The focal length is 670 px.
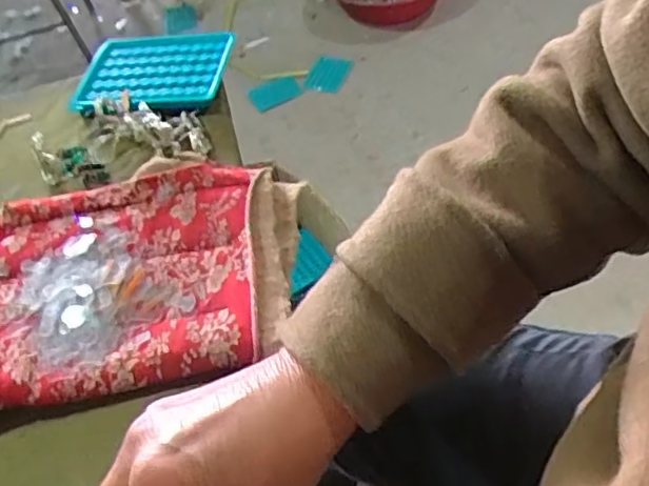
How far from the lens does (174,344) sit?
0.397 m

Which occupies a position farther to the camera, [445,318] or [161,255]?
[161,255]

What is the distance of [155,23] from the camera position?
1.874 m

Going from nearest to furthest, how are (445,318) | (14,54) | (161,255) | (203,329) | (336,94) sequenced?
(445,318) < (203,329) < (161,255) < (336,94) < (14,54)

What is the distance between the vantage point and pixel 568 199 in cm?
29.6

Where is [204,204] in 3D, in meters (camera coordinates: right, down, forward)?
(-0.082, -0.026, 0.459)

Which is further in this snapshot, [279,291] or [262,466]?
[279,291]

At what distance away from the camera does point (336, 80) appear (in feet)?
5.545

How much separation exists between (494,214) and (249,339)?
164mm

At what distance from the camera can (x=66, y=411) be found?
15.66 inches

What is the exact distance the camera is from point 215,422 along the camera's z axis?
27.4 centimetres

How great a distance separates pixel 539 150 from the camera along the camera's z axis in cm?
30.1

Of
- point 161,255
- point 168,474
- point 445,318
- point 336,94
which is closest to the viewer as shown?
point 168,474

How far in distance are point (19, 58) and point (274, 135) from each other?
0.841 metres

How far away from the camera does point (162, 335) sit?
40.4 cm

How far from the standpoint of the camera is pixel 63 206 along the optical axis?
0.477 meters

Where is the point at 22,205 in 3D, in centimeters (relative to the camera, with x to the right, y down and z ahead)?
(-21.6, -2.7, 48.0)

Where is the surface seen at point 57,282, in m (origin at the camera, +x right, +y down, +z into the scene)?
(-0.174, 0.026, 0.437)

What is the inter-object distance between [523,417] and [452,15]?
1.504 metres

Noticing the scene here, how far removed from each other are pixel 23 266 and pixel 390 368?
287 millimetres

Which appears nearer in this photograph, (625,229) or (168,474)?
(168,474)

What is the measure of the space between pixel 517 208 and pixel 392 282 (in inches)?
2.58

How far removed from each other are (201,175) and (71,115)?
17.1 cm
